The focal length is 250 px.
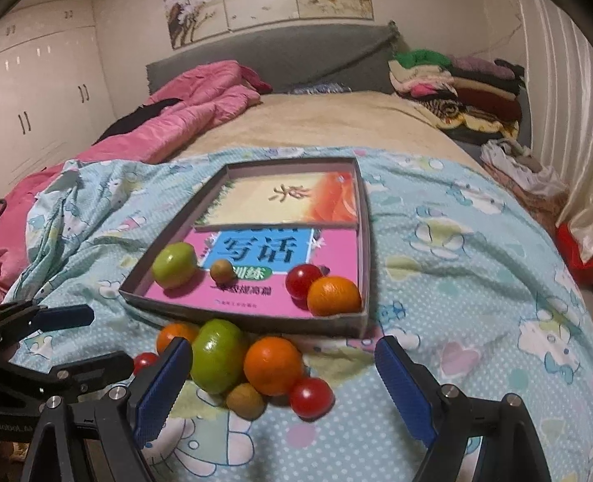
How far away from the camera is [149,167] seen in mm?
501

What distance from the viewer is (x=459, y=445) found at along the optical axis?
0.04 meters

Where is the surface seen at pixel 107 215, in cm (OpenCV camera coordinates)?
(-37.0, -6.1, 39.6)

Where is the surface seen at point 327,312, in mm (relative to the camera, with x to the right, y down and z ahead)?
(21, 47, 163)

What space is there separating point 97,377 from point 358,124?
81.7 centimetres

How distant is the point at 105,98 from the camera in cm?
182.6

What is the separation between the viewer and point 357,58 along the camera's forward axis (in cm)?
152.1

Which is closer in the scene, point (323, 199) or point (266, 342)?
point (266, 342)

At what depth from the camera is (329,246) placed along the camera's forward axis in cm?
26.1

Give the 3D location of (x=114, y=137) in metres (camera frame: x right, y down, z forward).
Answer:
(-0.956, -0.592, 1.017)

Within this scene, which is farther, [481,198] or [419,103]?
[419,103]

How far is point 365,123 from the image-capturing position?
2.377ft

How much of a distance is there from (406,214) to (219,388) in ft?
0.89

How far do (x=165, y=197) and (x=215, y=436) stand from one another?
38.6 cm

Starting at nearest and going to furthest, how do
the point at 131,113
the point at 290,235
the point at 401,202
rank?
the point at 290,235 → the point at 401,202 → the point at 131,113

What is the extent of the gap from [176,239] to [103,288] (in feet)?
0.37

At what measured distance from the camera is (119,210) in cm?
40.6

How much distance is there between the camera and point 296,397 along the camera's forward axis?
0.14 m

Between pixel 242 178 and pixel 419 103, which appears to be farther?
pixel 419 103

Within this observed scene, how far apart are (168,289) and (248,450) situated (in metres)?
0.17

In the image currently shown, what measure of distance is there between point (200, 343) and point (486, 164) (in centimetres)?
151.5

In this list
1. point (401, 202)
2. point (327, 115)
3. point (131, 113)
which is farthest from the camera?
point (131, 113)

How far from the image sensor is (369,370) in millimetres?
154
